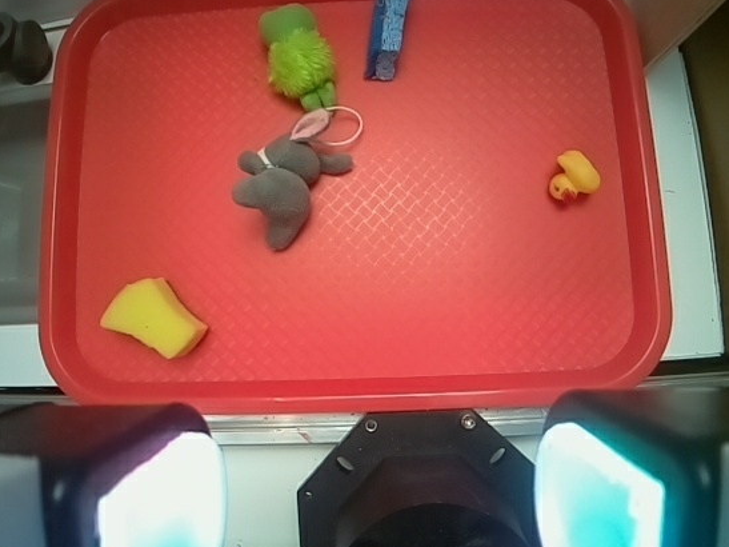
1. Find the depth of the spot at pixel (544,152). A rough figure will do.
Approx. 12 inches.
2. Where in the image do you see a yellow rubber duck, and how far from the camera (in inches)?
(572,175), 11 inches
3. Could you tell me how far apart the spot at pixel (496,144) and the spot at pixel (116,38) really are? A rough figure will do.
Approx. 12 inches.
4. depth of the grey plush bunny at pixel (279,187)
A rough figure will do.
Approx. 10 inches.
